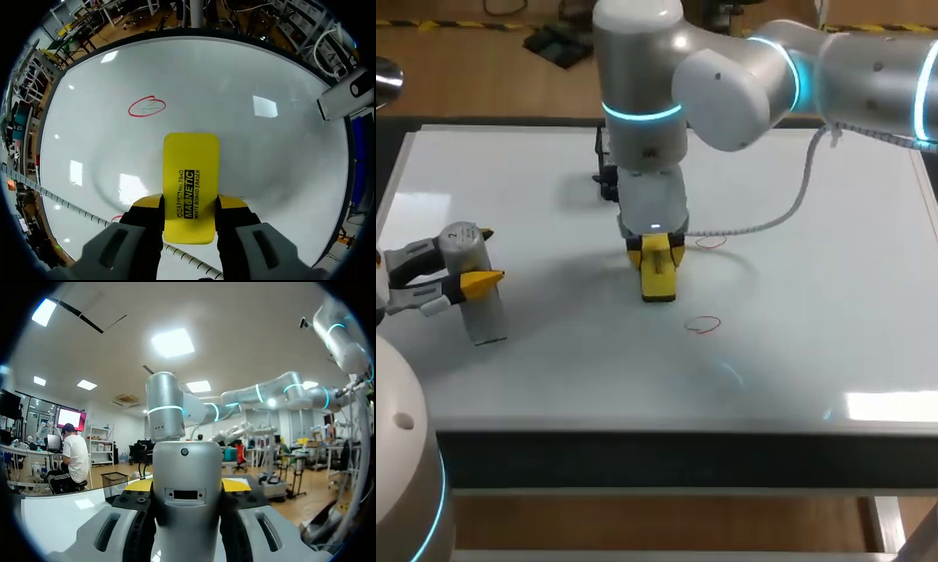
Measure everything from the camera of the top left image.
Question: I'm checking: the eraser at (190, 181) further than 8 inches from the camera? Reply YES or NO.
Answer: NO

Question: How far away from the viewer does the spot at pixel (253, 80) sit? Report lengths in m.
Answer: 0.143 meters

